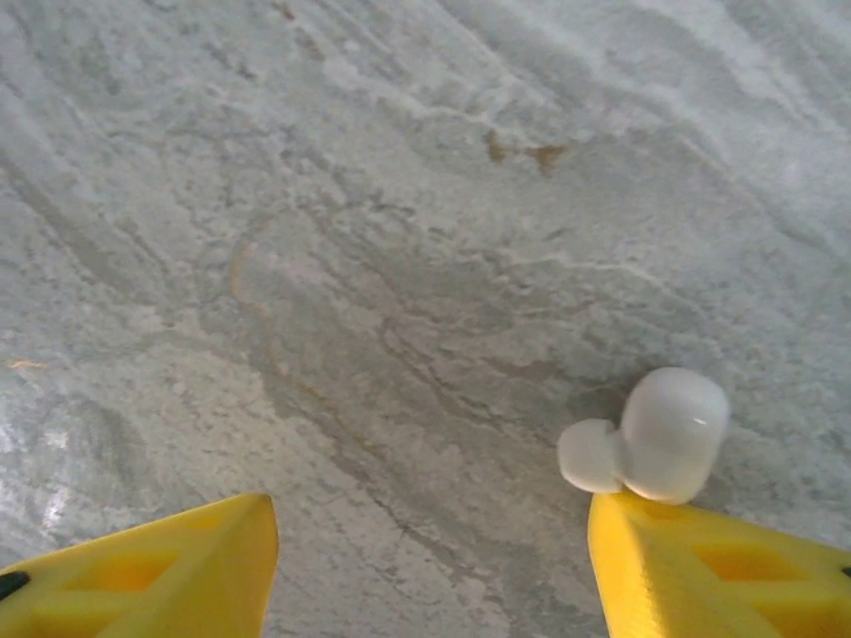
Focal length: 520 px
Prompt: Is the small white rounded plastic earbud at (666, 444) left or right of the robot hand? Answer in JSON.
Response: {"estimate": "right"}

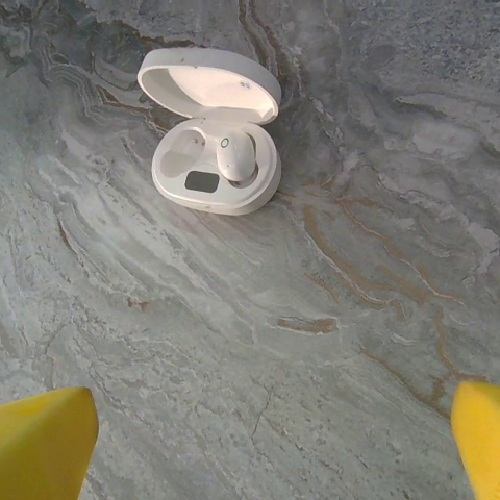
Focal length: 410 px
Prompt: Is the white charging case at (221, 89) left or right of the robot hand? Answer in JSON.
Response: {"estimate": "left"}

